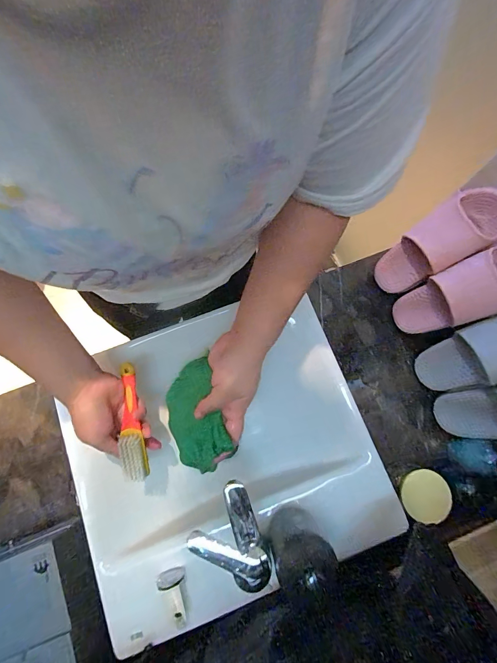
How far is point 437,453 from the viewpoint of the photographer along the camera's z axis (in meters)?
0.655

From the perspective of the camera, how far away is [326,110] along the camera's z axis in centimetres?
22.3

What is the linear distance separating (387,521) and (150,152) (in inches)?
21.99

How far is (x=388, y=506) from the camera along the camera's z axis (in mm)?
512

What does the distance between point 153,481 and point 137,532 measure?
7.6 cm

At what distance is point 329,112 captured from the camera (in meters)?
0.227

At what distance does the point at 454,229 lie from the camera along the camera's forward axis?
54.7 cm

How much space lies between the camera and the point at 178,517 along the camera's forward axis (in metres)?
0.566

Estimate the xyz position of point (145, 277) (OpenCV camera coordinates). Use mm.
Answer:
(-101, -53, 319)

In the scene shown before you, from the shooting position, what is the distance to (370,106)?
0.780 ft

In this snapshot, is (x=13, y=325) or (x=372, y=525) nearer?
(x=13, y=325)

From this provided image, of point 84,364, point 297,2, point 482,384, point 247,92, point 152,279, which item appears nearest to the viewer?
point 297,2

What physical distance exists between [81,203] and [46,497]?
0.647m

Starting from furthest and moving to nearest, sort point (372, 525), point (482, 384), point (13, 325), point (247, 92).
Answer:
point (482, 384), point (372, 525), point (13, 325), point (247, 92)

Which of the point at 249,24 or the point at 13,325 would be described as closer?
the point at 249,24

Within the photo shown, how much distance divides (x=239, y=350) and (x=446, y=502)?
46.3cm

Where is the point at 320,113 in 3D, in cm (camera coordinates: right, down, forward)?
(4.9, -15.0, 22.3)

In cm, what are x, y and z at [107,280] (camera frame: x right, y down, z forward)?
(-13.0, -4.7, 29.8)

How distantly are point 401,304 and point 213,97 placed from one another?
0.606m

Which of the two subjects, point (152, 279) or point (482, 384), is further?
point (482, 384)

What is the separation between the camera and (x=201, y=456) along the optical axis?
39.7cm

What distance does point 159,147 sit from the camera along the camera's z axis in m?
0.202

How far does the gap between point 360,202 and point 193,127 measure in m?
0.209
